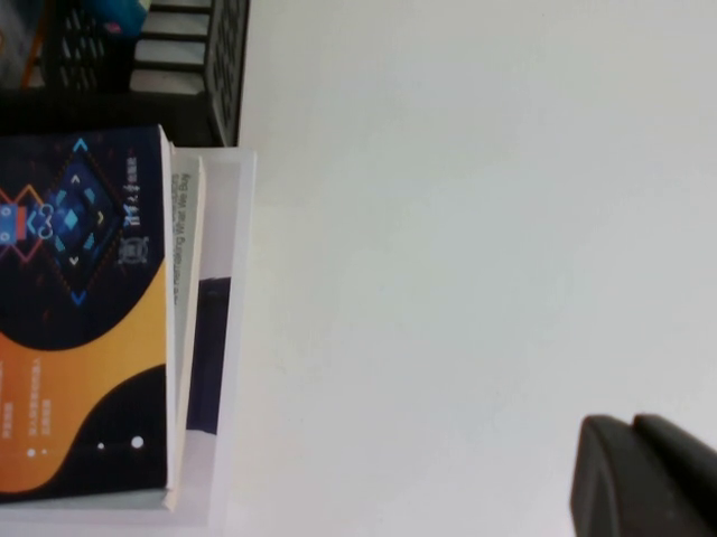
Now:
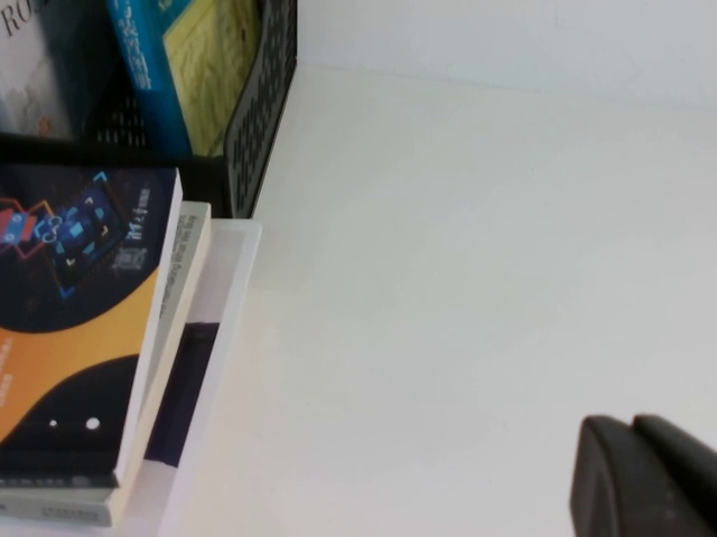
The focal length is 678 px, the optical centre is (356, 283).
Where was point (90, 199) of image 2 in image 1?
[76, 178]
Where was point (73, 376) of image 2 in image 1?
[108, 394]
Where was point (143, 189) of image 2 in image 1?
[129, 158]
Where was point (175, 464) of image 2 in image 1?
[214, 432]
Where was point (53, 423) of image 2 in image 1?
[100, 446]
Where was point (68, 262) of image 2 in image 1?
[72, 261]
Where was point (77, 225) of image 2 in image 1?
[71, 213]
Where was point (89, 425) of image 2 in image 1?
[134, 444]
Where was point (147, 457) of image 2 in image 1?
[188, 427]
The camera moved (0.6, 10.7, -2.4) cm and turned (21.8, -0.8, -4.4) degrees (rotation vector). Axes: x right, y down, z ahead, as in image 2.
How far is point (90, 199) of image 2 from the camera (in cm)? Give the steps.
In image 1: (76, 178)
Lens distortion: small
With the camera's turn undone = (76, 178) rotated by (-21.8, 0.8, 4.4) degrees = (84, 418)
Disparity in y = 418 - 199 = 219 px
Pixels from centre = 418 - 283 = 135 px
Depth = (focal length * move down - pixels from centre * move ahead) / disparity = (678 * 10.7 - 135 * (-2.4)) / 219 = (7254.6 - (-324)) / 219 = 7578.6 / 219 = 34.6 cm
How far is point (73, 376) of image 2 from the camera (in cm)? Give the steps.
In image 1: (108, 394)
Lens distortion: small
With the camera's turn undone = (108, 394) rotated by (-21.8, 0.8, 4.4) degrees = (64, 666)
Disparity in y = 666 - 376 = 290 px
Pixels from centre = 666 - 283 = 383 px
Depth = (focal length * move down - pixels from centre * move ahead) / disparity = (678 * 10.7 - 383 * (-2.4)) / 290 = (7254.6 - (-919.2)) / 290 = 8173.8 / 290 = 28.2 cm
